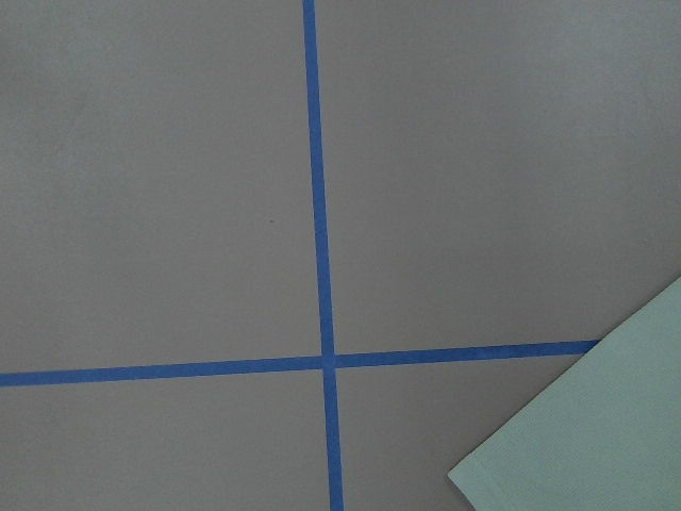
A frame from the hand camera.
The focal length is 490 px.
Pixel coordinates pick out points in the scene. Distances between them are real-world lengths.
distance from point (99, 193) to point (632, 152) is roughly 0.44 metres
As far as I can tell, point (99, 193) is 0.41 metres from the camera.
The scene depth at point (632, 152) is 0.40 metres.
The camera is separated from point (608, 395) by 0.38 metres.
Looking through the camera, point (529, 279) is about 0.39 metres away.
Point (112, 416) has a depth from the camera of 0.38 metres.
